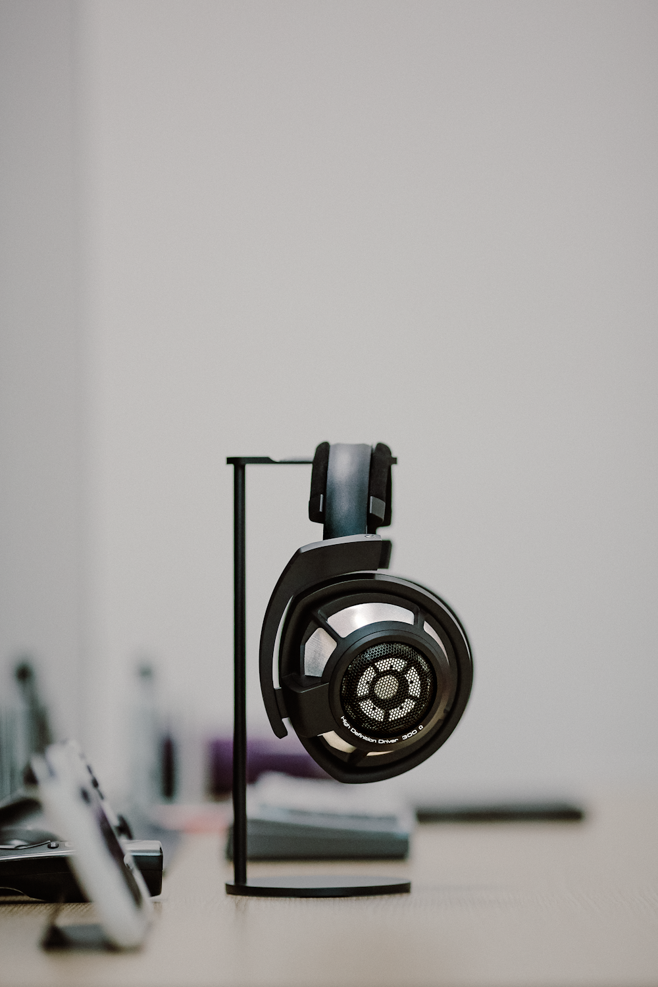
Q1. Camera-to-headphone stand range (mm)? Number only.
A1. 828

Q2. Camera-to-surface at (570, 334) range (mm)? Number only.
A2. 1350

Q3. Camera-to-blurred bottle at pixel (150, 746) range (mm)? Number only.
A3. 1140

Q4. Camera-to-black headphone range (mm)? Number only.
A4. 749

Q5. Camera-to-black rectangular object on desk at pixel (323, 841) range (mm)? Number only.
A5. 900

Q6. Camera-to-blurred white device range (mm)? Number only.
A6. 689

